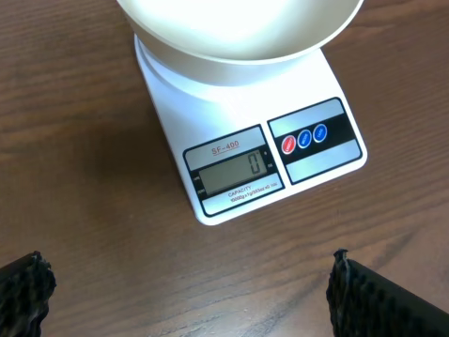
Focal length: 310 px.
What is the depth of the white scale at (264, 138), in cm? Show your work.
Physical span ≈ 15.0 cm
Opposite edges: (166, 135), (331, 71)
Apparent span = √((331 - 166)² + (135 - 71)²) = 177 px
Depth = focal length × physical span / apparent span = 310 × 15.0 / 177 = 26.3 cm
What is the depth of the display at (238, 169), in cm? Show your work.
Physical span ≈ 5.1 cm
Opposite edges: (203, 183), (263, 160)
Apparent span = √((263 - 203)² + (183 - 160)²) = 64 px
Depth = focal length × physical span / apparent span = 310 × 5.1 / 64 = 24.7 cm
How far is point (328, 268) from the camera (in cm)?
24.2
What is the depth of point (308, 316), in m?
0.23
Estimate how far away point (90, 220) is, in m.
0.24
